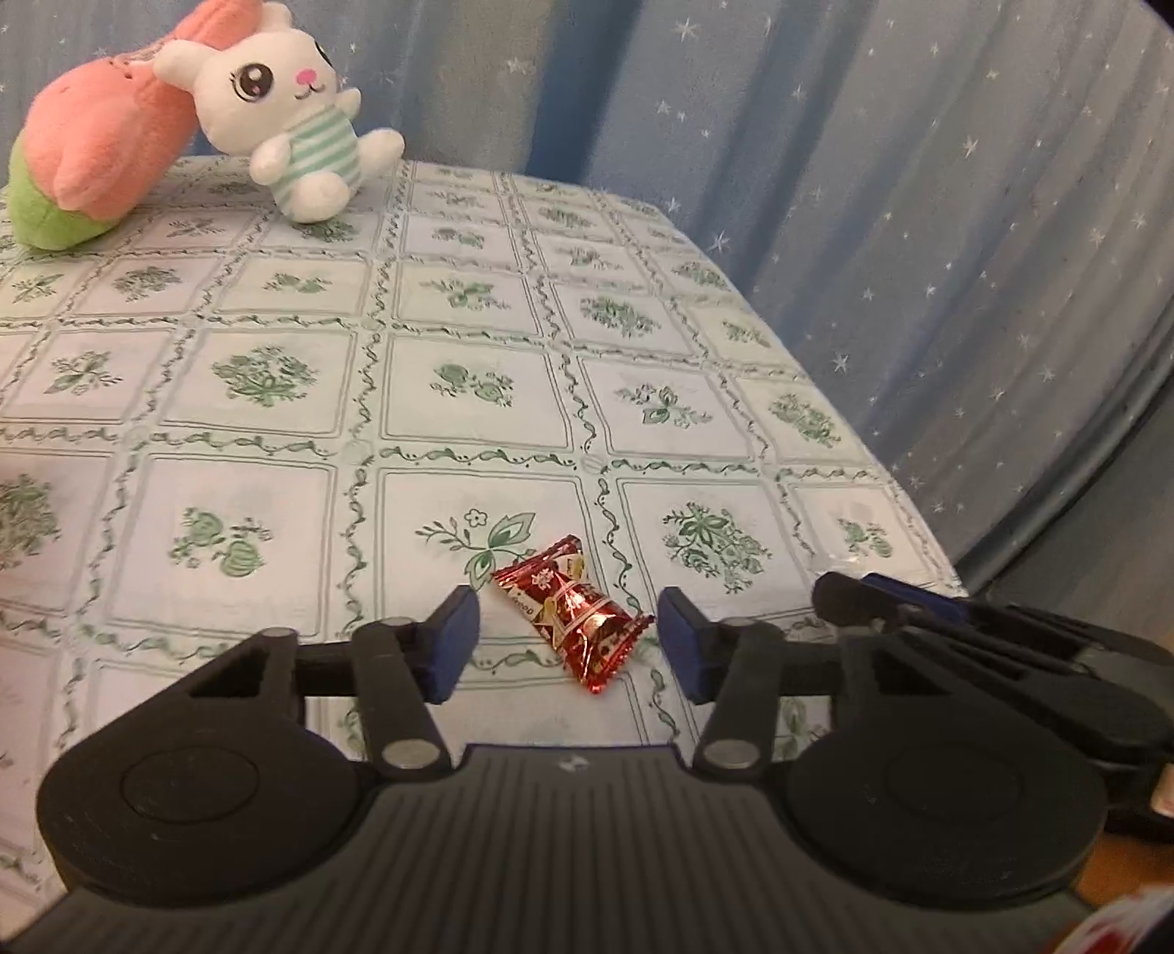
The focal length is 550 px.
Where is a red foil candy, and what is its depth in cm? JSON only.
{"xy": [580, 621], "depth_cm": 17.3}
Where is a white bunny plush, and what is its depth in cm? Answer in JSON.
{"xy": [271, 104], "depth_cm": 25.5}
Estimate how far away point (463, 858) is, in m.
0.044
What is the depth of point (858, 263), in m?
0.633
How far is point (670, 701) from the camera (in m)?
0.175
